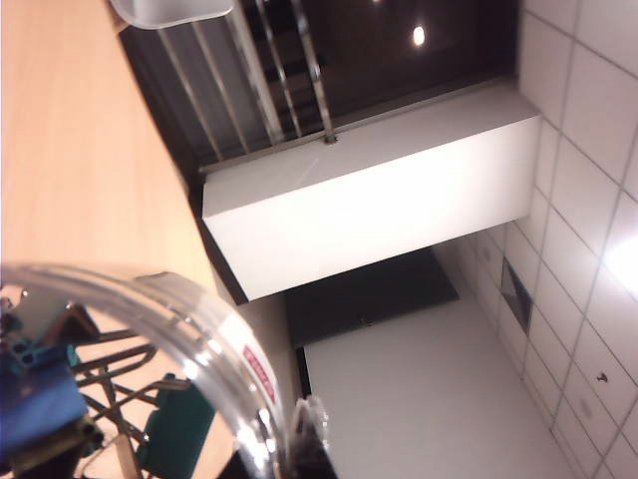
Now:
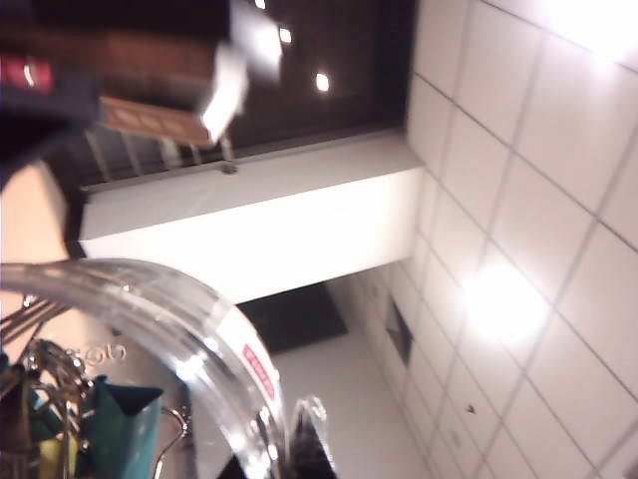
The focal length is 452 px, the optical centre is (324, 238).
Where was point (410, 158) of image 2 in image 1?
[523, 107]
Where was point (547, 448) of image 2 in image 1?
out of view
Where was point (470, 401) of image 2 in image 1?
[601, 369]
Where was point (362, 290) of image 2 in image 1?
[472, 253]
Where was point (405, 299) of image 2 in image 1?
[522, 262]
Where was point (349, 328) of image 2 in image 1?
[460, 294]
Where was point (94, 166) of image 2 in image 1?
[208, 147]
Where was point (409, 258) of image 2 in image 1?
[525, 218]
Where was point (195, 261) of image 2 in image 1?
[303, 233]
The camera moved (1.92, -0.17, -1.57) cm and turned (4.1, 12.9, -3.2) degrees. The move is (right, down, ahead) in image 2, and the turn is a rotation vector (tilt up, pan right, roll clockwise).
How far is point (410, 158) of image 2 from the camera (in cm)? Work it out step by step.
In image 1: (523, 107)
Lens distortion: small
With the camera's turn undone = (523, 107) rotated by (-4.1, -12.9, 3.2) degrees = (414, 157)
Shift in x = 414 - 410 = 4 px, too small to triangulate
Estimated depth: about 331.2 cm
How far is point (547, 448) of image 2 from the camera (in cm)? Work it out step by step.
In image 1: out of view, so can't triangulate
Estimated depth: about 259.3 cm
